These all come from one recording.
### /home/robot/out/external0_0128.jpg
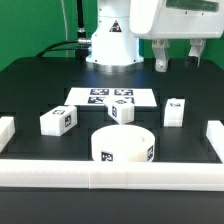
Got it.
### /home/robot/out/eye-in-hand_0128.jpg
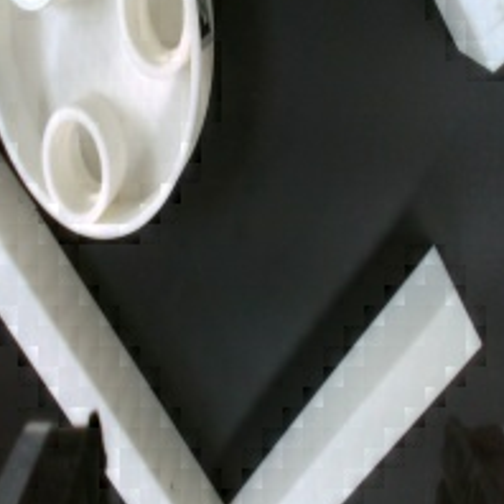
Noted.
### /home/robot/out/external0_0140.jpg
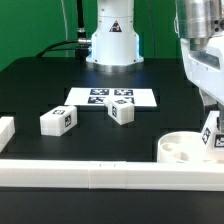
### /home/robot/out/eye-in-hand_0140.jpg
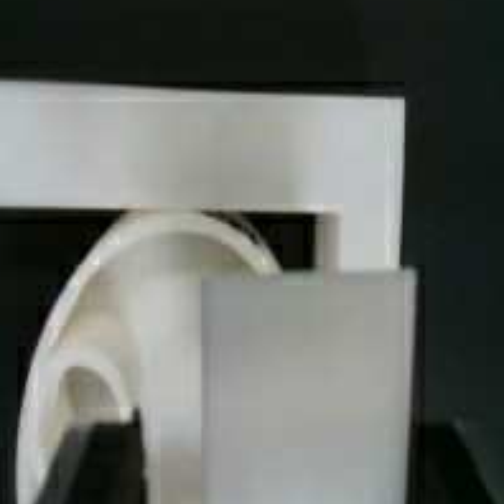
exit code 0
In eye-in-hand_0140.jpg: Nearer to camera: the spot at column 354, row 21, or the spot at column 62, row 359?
spot at column 62, row 359

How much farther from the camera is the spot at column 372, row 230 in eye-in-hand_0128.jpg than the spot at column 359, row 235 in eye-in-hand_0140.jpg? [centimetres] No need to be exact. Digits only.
8

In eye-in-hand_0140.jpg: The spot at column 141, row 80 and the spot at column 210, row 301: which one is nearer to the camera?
spot at column 210, row 301

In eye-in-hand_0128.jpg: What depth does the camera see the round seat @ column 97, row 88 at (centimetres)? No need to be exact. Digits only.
19

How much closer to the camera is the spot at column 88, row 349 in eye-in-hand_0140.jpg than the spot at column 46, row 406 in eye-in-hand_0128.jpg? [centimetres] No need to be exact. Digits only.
13

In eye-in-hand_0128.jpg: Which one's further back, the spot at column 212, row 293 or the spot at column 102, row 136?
spot at column 212, row 293

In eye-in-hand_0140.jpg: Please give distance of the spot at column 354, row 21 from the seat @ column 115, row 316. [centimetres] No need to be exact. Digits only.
11

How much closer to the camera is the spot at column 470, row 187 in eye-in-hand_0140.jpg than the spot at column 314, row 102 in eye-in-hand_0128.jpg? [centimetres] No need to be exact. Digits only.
4

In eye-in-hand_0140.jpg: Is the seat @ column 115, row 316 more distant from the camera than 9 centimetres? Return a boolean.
true

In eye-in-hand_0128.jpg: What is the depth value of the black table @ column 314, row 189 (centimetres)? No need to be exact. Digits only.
21

